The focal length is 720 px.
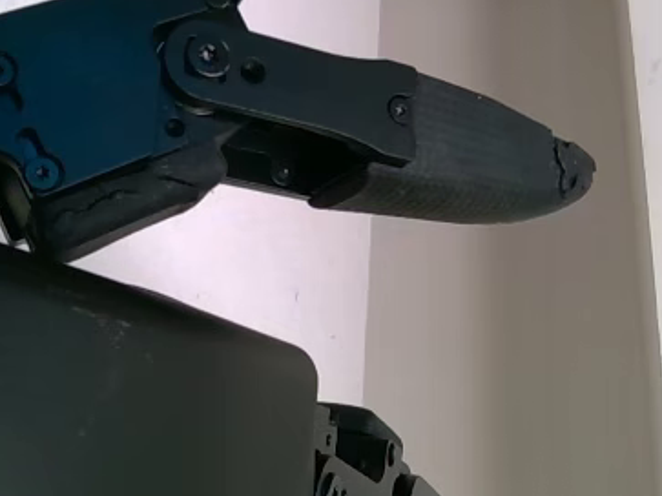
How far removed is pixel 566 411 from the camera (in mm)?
694

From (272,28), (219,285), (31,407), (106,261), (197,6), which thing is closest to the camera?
(31,407)

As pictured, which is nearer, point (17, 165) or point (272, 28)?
point (17, 165)

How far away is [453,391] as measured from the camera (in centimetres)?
70.8

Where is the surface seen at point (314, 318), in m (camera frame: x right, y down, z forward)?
(-0.014, 0.052, 0.554)

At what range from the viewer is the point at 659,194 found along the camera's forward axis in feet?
2.251

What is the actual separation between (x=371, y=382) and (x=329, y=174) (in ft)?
2.072

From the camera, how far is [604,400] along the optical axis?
69.2 centimetres

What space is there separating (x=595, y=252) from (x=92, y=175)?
70.7 centimetres

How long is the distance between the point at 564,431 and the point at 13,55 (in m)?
0.688

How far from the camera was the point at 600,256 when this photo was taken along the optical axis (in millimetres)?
725

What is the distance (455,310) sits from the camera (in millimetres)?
719

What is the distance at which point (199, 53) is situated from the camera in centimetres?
8.4

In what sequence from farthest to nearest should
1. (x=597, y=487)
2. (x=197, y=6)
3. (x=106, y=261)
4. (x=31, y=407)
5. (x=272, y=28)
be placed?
(x=597, y=487) > (x=272, y=28) > (x=106, y=261) > (x=197, y=6) > (x=31, y=407)

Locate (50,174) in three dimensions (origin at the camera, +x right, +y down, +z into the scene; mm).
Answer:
(-30, -8, 75)

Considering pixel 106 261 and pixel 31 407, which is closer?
pixel 31 407

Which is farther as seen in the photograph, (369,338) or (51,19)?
(369,338)

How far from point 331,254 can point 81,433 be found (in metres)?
0.525

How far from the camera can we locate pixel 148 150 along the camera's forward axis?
0.263 feet

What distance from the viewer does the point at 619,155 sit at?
0.774 m

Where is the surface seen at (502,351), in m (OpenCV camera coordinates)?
(0.160, 0.096, 0.710)

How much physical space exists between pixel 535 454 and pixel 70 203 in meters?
0.676

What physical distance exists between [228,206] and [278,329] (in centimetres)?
10.7
